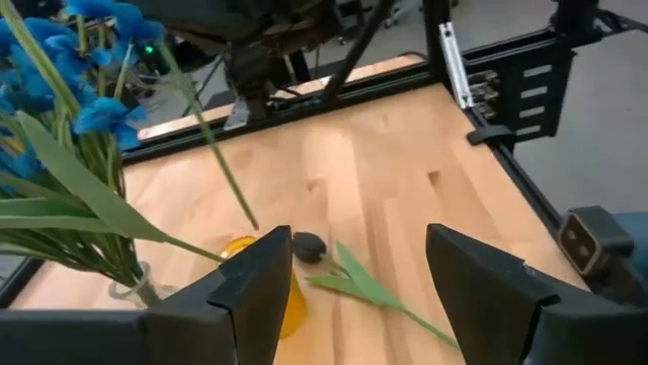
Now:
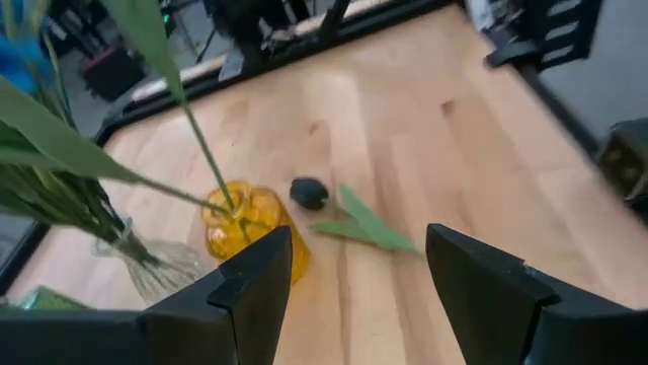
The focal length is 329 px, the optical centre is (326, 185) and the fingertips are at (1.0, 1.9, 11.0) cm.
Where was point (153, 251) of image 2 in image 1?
[163, 296]
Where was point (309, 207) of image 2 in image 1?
[307, 260]
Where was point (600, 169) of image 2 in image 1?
[559, 246]
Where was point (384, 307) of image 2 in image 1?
[374, 359]
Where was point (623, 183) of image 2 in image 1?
[578, 259]
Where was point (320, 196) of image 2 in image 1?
[318, 250]
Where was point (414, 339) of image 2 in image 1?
out of view
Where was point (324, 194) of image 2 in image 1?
[322, 249]
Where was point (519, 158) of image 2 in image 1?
[494, 229]
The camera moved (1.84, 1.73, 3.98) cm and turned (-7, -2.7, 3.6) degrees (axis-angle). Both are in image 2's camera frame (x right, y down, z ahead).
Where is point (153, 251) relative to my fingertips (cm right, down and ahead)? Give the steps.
Match in image 1: (163, 296)
Lens distortion: small
Corrected for the turn = (163, 296) rotated by (7, 2.7, -3.6) degrees = (193, 260)
Parallax in x = 193 - 153 = 40 px
Pixels from centre = 193 - 326 = -133 px
Depth = (focal length × move right - pixels from centre × move ahead) / parallax = (329 × 1.84 - (-133) × 3.98) / 40 = (605.36 - (-529.34)) / 40 = 1134.7 / 40 = 28.4 cm
Right of the camera ≈ -15.1 cm
Down from the camera ≈ 5.7 cm
Offset = (right, down, depth) - fingertips = (-15.1, 5.7, 28.4) - (1.0, 1.9, 11.0) = (-16.1, 3.8, 17.4) cm
Between the fingers? no
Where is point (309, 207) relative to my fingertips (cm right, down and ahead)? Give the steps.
Match in image 1: (307, 260)
Lens distortion: small
Corrected for the turn = (307, 260) rotated by (7, 2.7, -3.6) degrees = (326, 219)
Parallax in x = 326 - 309 = 17 px
Pixels from centre = 326 - 326 = 0 px
Depth = (focal length × move right - pixels from centre × move ahead) / parallax = (329 × 1.84 - 0 × 3.98) / 17 = (605.36 - 0) / 17 = 605.36 / 17 = 35.6 cm
Right of the camera = (x - centre x) × depth / focal length = (309 - 326) × 35.6 / 329 = -1.8 cm
Down from the camera = (y - centre y) × depth / focal length = (207 - 185) × 35.6 / 329 = 2.4 cm
Offset = (right, down, depth) - fingertips = (-1.8, 2.4, 35.6) - (1.0, 1.9, 11.0) = (-2.8, 0.5, 24.6) cm
Between the fingers? no
